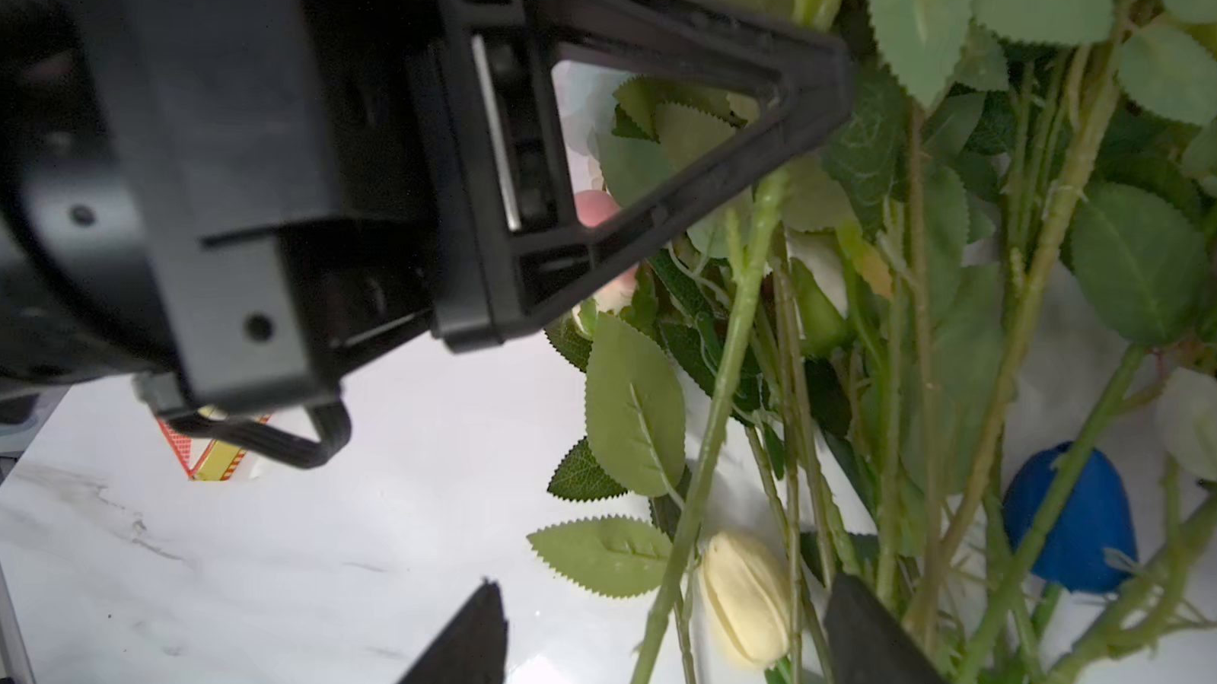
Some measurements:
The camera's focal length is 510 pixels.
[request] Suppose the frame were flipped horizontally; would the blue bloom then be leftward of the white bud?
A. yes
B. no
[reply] A.
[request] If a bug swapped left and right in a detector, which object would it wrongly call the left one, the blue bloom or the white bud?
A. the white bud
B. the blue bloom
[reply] B.
